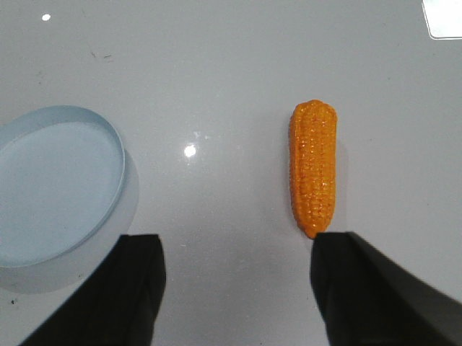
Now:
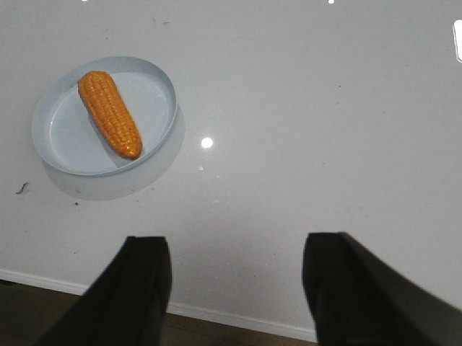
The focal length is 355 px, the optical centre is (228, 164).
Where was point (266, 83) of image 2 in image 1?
[229, 118]
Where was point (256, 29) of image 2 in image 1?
[212, 54]
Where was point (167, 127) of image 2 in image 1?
[116, 187]
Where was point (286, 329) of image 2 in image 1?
out of view
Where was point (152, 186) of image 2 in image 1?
hidden
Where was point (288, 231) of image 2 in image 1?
[274, 309]
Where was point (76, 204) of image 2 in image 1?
[13, 302]
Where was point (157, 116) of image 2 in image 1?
[104, 174]
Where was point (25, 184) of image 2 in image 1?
out of view
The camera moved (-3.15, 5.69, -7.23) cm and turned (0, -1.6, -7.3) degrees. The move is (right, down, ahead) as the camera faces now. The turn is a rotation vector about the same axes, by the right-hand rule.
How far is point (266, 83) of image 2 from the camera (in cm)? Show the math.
Match in image 1: (229, 118)
Lens distortion: small
Without the rotation = (229, 118) rotated by (0, 1.6, 7.3) degrees = (245, 119)
Parallax in y = 119 - 83 = 36 px
Pixels from centre = 119 - 164 = -45 px
Depth = (focal length · move down - pixels from centre · move ahead) / parallax = (355 · 5.69 - (-45) · (-7.23)) / 36 = (2019.95 - 325.35) / 36 = 1694.6 / 36 = 47.1 cm
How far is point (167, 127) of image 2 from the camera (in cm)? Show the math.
Match in image 1: (116, 187)
Lens distortion: small
Without the rotation = (116, 187) rotated by (0, 1.6, 7.3) degrees = (125, 173)
Parallax in y = 173 - 127 = 46 px
Pixels from centre = 173 - 164 = 9 px
Depth = (focal length · move down - pixels from centre · move ahead) / parallax = (355 · 5.69 - 9 · (-7.23)) / 46 = (2019.95 - (-65.07)) / 46 = 2085.02 / 46 = 45.3 cm
